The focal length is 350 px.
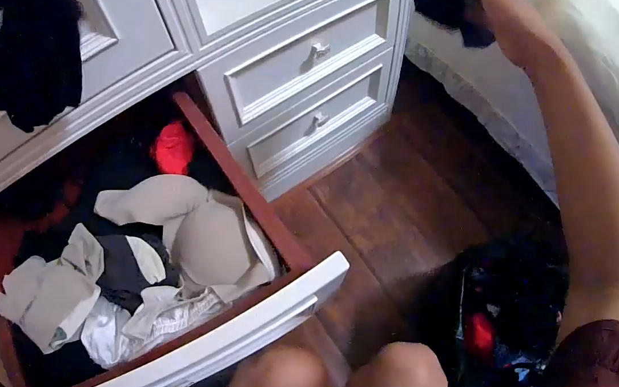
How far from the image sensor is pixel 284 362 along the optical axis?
0.41 m

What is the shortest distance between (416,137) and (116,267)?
907 mm

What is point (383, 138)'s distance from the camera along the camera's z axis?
3.423ft

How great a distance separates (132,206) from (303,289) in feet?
0.80

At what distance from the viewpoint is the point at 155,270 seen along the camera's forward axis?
15.34 inches

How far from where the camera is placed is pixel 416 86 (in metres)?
1.18

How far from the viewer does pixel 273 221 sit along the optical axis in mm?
417

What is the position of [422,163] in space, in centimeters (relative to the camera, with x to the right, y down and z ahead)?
(33.0, -7.7, 97.5)

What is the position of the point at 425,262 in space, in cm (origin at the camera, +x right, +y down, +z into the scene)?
(28.9, 16.9, 81.5)

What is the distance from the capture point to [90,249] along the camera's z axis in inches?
14.66

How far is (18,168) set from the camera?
0.35 metres

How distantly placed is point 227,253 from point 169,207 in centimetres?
9.8

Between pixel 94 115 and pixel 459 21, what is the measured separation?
469 mm

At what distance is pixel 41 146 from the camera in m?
0.36

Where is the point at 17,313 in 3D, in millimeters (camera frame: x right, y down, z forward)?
(-349, 169, 310)

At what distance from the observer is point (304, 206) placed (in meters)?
0.90

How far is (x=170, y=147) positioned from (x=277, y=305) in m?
0.30
